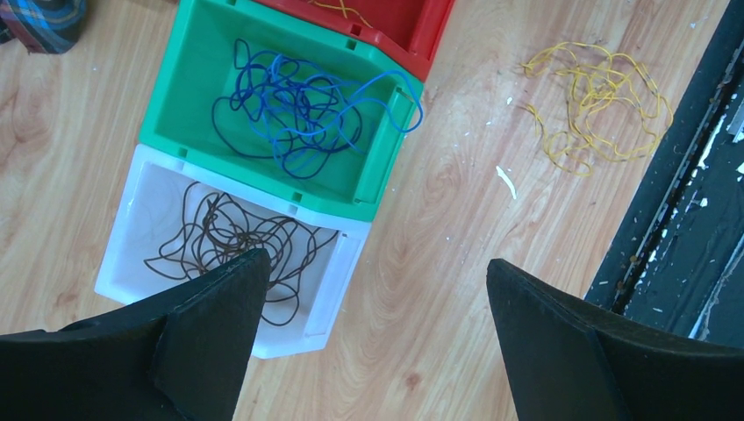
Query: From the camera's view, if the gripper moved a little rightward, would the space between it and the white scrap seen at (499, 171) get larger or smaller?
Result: Smaller
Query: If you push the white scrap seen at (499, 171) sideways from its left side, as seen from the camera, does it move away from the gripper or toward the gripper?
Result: Away from the gripper
